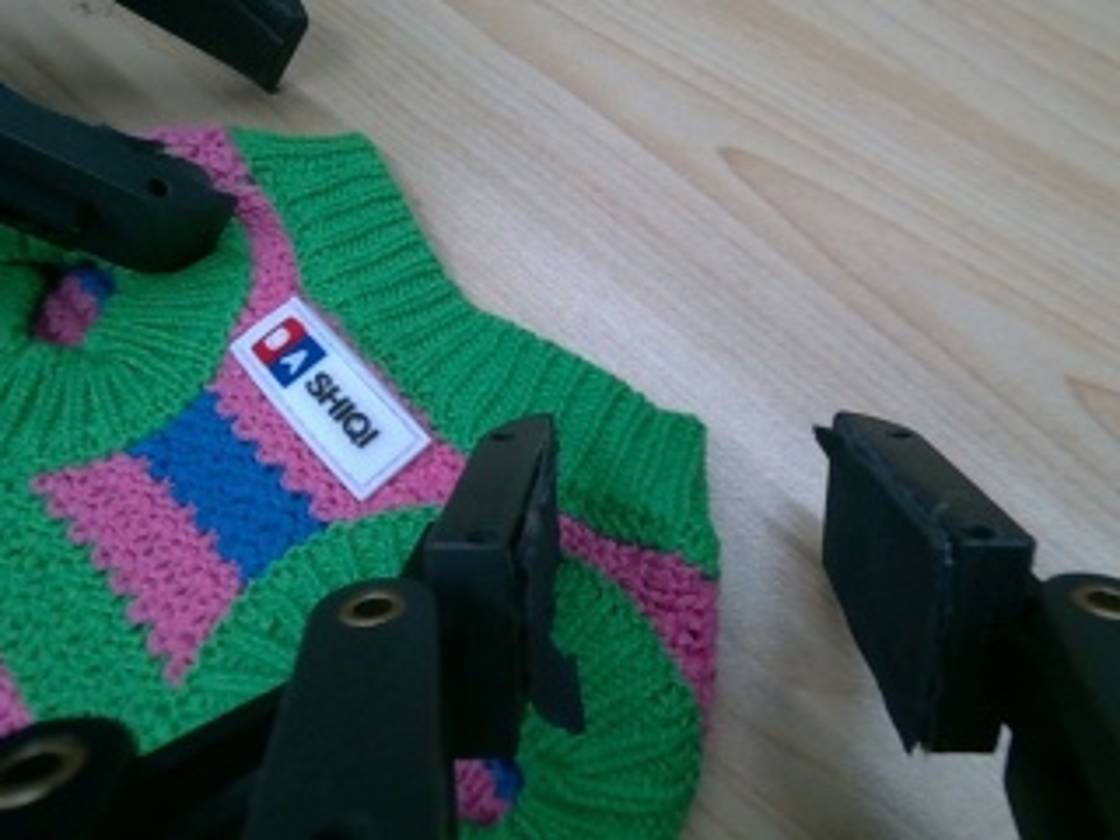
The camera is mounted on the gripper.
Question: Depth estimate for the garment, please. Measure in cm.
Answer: 11.5 cm

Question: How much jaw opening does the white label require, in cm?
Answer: 1.4 cm

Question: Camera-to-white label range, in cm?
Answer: 12.0 cm

